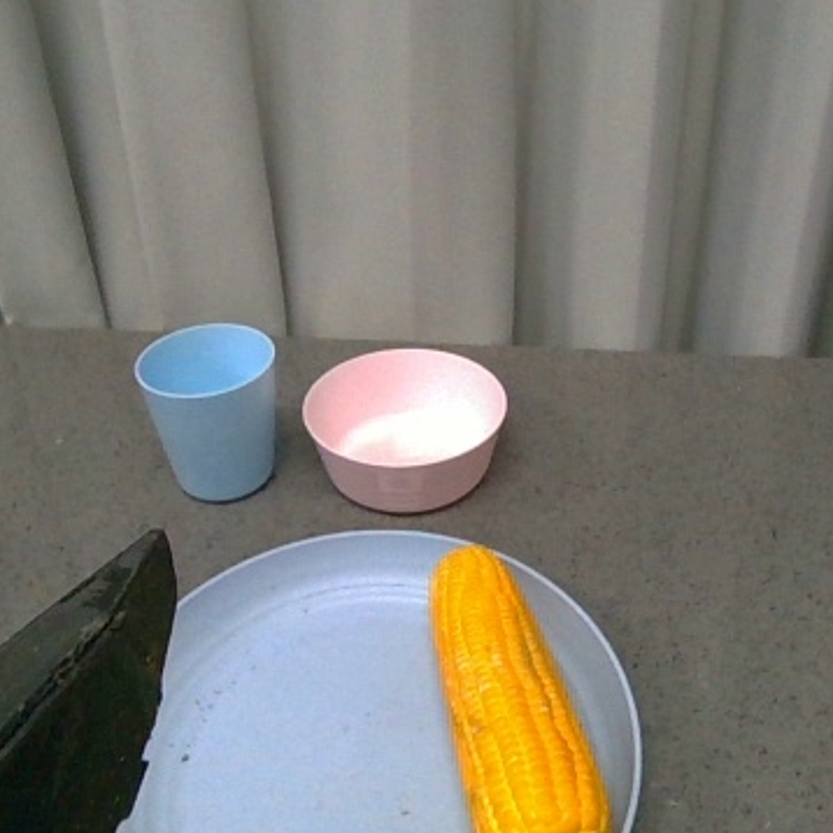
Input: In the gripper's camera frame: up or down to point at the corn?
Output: down
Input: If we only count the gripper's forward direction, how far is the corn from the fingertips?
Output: 134 mm
